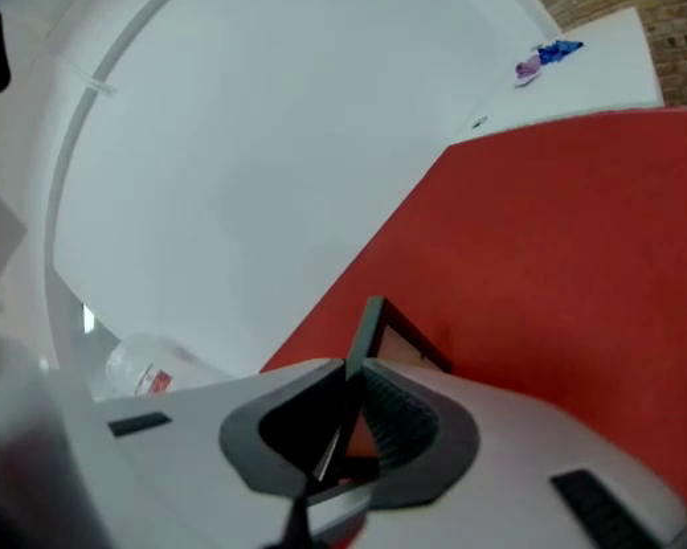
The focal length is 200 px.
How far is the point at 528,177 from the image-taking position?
0.23m

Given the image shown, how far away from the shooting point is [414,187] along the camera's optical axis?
0.61 m

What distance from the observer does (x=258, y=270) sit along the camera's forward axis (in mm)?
670

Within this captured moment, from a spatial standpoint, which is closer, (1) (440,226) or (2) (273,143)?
(1) (440,226)

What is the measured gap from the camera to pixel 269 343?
2.563 ft

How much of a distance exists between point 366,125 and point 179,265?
2.707 ft

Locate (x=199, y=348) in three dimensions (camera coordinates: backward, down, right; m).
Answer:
(-0.774, 0.342, -0.650)

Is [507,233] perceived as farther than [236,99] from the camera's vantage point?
No

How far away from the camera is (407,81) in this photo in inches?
18.85

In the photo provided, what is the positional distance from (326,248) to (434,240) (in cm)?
37.7

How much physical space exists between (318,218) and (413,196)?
12.29 inches

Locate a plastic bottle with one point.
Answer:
(140, 368)

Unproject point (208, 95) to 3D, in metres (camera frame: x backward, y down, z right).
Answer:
(-0.442, -0.579, -0.453)

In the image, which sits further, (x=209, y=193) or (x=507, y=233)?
(x=209, y=193)

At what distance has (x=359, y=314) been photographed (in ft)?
1.48

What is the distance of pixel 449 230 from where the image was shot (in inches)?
13.77

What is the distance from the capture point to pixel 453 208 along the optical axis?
0.38m

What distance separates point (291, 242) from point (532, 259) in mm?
616
